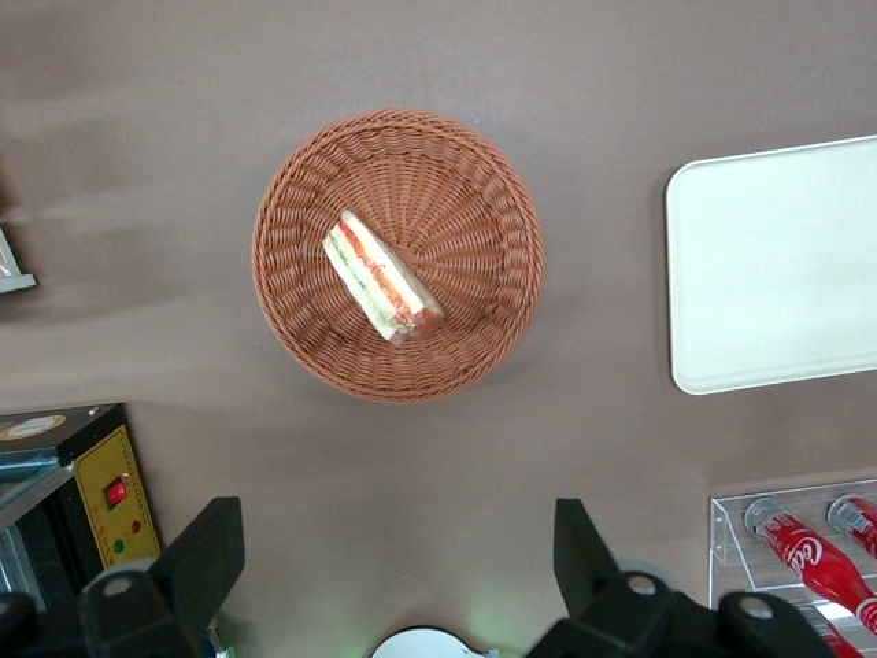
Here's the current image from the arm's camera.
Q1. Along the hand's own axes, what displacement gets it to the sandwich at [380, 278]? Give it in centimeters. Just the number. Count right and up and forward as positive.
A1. -4.3, +5.0, +34.1

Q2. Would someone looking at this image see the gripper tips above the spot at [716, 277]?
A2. No.

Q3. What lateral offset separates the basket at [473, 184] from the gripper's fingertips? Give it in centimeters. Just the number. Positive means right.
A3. +4.7

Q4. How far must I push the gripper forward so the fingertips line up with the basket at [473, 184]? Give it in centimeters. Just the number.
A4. 41.7

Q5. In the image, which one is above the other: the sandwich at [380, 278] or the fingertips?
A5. The sandwich at [380, 278].

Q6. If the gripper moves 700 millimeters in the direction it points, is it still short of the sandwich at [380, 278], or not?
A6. No.

